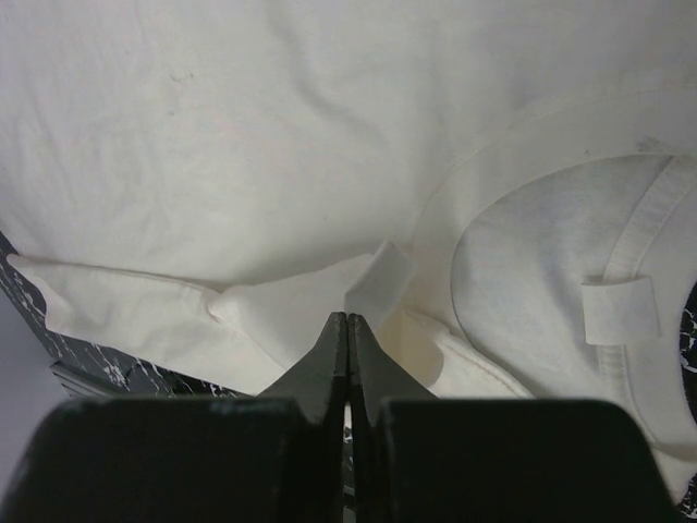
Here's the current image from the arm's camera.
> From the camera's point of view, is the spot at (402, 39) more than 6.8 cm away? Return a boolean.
True
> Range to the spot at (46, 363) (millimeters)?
Approx. 792 mm
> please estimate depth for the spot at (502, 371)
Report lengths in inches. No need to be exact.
Approx. 9 in
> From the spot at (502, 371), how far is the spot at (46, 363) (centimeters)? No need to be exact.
Approx. 88 cm
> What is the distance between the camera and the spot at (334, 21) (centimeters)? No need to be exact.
Approx. 18 cm
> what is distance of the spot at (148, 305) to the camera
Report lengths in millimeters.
Approx. 408 mm
